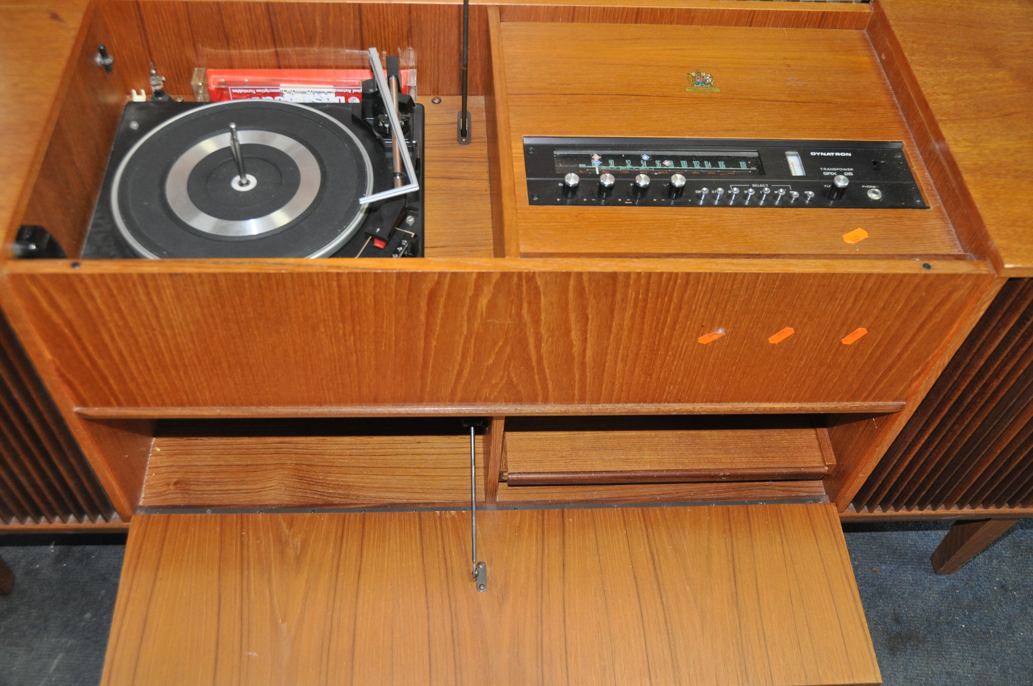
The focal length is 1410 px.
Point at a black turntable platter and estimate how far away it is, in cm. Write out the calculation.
Location: (229, 210)
Edges: (109, 195), (372, 173)
Apparent size = √((372 − 109)² + (195 − 173)²) = 264 px
Physical size ≈ 25.3 cm
Depth = focal length × physical size ÷ apparent size = 1410 × 25.3 ÷ 264 = 135.1 cm
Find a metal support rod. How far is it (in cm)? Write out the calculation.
Location: (473, 510)
Edges: (471, 419), (479, 591)
Apparent size = √((479 − 471)² + (591 − 419)²) = 172 px
Physical size ≈ 17.7 cm
Depth = focal length × physical size ÷ apparent size = 1410 × 17.7 ÷ 172 = 145.1 cm
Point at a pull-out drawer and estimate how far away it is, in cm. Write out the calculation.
Location: (664, 449)
Edges: (506, 452), (829, 449)
Apparent size = √((829 − 506)² + (452 − 449)²) = 323 px
Physical size ≈ 35.6 cm
Depth = focal length × physical size ÷ apparent size = 1410 × 35.6 ÷ 323 = 155.4 cm
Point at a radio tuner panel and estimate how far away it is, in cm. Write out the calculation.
Location: (719, 172)
Edges: (527, 168), (911, 178)
Apparent size = √((911 − 527)² + (178 − 168)²) = 384 px
Physical size ≈ 37.0 cm
Depth = focal length × physical size ÷ apparent size = 1410 × 37.0 ÷ 384 = 135.9 cm
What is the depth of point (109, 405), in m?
1.358
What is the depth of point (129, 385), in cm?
133.7
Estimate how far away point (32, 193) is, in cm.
124.9
